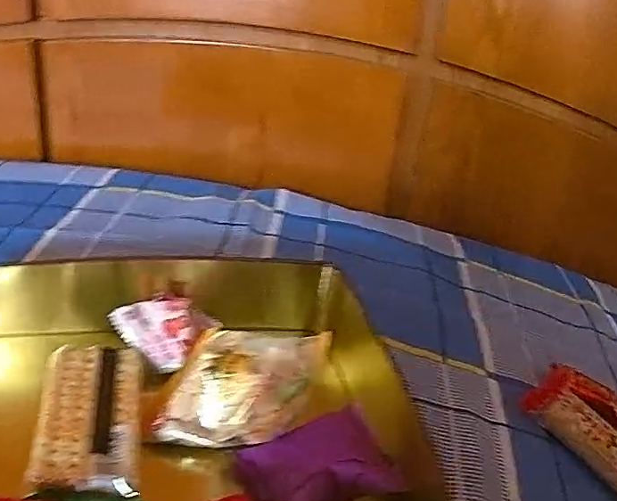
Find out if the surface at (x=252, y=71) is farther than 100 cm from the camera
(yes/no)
no

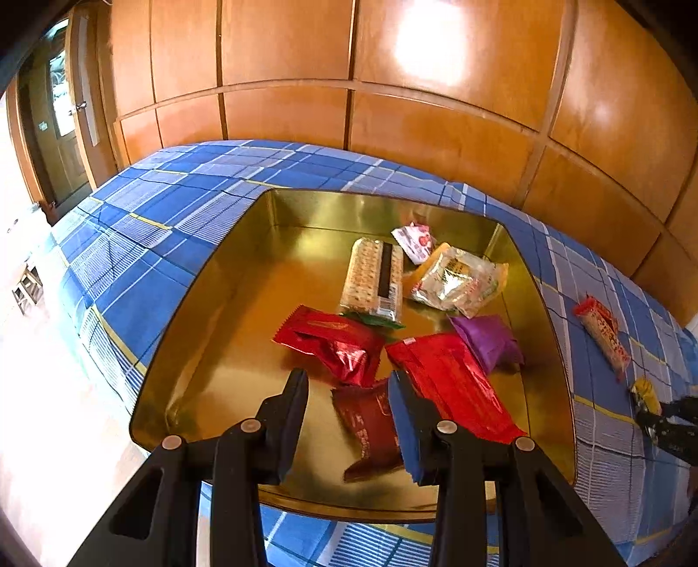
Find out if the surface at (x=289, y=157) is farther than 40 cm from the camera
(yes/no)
yes

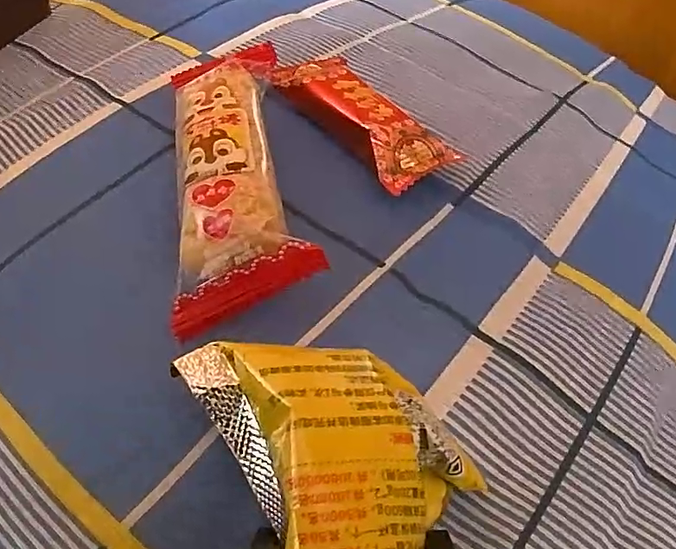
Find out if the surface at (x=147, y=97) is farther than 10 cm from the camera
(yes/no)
yes

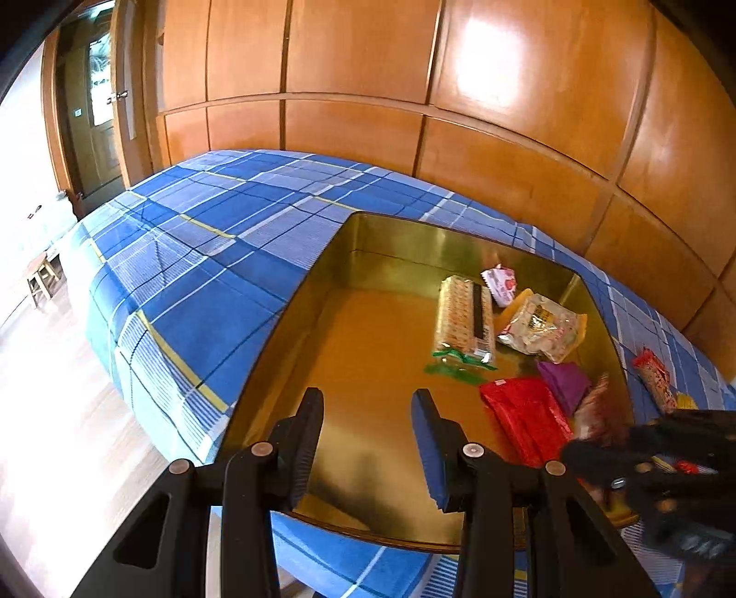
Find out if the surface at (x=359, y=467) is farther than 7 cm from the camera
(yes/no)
yes

